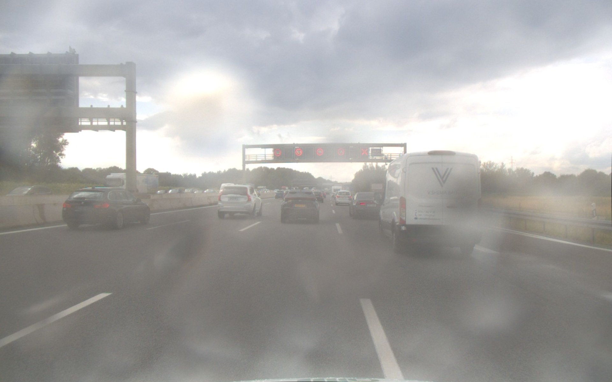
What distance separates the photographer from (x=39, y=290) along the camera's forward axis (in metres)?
7.62

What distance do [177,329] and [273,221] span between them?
19957 mm

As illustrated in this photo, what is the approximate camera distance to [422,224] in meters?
11.4

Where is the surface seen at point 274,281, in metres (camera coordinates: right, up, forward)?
(-0.61, -1.51, 8.65)

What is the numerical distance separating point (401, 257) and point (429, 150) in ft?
7.89

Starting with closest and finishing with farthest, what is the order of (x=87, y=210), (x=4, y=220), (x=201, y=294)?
(x=201, y=294), (x=87, y=210), (x=4, y=220)

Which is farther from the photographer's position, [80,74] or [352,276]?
[80,74]

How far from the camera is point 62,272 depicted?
9394 mm

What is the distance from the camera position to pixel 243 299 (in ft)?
24.0

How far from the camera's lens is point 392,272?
10.0m

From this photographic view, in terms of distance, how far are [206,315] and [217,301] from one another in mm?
841

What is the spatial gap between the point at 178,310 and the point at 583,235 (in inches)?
683

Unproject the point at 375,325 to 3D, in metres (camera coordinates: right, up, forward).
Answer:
(0.74, -1.53, 5.97)

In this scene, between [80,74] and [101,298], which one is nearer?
[101,298]

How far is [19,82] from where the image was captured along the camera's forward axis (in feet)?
127

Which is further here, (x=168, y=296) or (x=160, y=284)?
(x=160, y=284)

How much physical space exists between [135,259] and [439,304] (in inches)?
272

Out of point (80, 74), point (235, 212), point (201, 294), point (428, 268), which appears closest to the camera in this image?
point (201, 294)

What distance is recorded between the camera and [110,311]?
6403 millimetres

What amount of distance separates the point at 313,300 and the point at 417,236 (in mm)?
4823

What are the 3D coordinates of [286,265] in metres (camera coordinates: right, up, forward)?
(-0.50, -1.53, 10.56)

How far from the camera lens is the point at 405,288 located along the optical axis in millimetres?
8257

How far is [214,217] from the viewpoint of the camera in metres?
25.4
